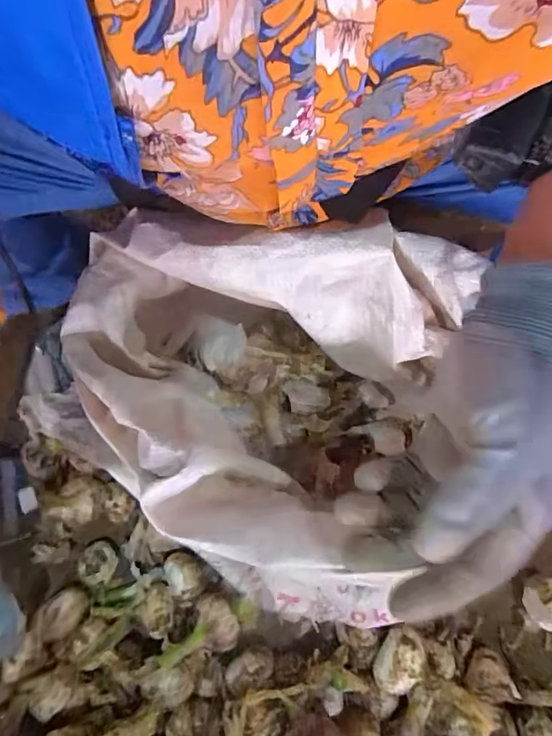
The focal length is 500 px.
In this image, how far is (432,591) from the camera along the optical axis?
0.235m

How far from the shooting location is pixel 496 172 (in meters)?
0.271

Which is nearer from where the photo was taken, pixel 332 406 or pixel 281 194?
pixel 281 194

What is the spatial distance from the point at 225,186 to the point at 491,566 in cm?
23.3

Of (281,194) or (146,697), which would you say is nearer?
(281,194)

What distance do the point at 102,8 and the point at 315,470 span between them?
41.5 centimetres

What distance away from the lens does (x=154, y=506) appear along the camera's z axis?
1.065ft

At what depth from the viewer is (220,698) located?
18.35 inches

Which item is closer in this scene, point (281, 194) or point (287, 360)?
point (281, 194)

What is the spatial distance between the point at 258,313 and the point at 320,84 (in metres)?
0.318

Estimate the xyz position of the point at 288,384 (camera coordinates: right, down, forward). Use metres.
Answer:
(0.011, 0.015, 0.475)

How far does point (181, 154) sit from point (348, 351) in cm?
23.8

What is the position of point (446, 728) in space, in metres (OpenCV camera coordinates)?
(0.160, 0.338, 0.469)

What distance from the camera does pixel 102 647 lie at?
46.7 cm

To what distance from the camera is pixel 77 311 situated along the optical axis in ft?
1.302

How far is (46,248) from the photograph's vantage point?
0.452 m

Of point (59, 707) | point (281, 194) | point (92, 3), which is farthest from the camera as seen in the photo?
point (59, 707)

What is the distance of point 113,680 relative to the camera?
1.535ft

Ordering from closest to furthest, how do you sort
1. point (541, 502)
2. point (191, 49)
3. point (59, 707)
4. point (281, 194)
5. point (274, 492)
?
point (191, 49)
point (541, 502)
point (281, 194)
point (274, 492)
point (59, 707)

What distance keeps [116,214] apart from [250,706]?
0.452m

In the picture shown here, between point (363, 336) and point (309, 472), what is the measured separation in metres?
0.169

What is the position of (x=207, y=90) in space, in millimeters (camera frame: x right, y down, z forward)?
(-25, -100, 181)

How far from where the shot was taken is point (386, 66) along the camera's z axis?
181 millimetres
